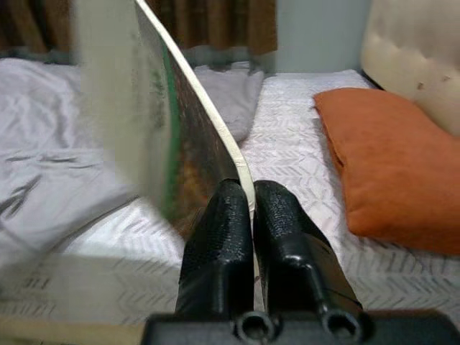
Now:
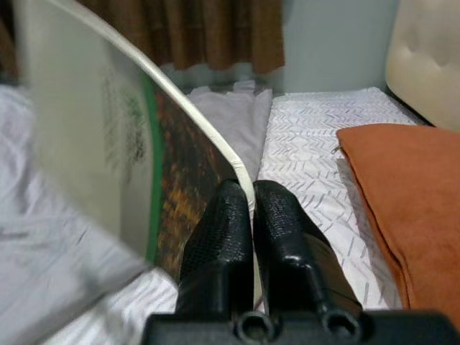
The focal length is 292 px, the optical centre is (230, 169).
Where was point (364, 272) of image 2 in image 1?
[324, 184]
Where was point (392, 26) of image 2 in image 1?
[367, 16]
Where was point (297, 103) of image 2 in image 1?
[285, 80]
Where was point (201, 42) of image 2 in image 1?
[204, 25]
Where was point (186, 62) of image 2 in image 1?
[189, 42]
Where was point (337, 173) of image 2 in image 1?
[312, 128]
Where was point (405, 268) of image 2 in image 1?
[345, 165]
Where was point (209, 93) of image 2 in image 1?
[209, 70]
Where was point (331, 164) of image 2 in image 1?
[308, 123]
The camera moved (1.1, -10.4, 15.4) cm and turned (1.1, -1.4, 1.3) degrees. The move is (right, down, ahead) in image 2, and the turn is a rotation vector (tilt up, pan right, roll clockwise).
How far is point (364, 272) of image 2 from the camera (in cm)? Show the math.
Same point in image 1: (324, 184)
Lens distortion: small
With the camera's turn undone = (324, 184) rotated by (-1.1, 1.4, -1.3) degrees = (332, 188)
Shift in y = 188 - 272 = -84 px
Pixels from centre = 188 - 169 = 19 px
Depth = (focal length * move down - pixels from centre * move ahead) / shift = (292 * (-10.4) - 19 * 15.4) / (-84) = (-3036.8 - 292.6) / (-84) = -3329.4 / (-84) = 39.6 cm
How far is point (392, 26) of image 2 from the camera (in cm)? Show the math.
Same point in image 1: (367, 16)
Lens distortion: small
With the camera's turn undone = (367, 16) rotated by (-1.1, 1.4, -1.3) degrees = (371, 18)
Shift in x = 371 - 392 = -21 px
Pixels from centre = 371 - 230 = 141 px
Depth = (focal length * move right - pixels from centre * move ahead) / shift = (292 * 1.1 - 141 * 15.4) / (-21) = (321.2 - 2171.4) / (-21) = -1850.2 / (-21) = 88.1 cm
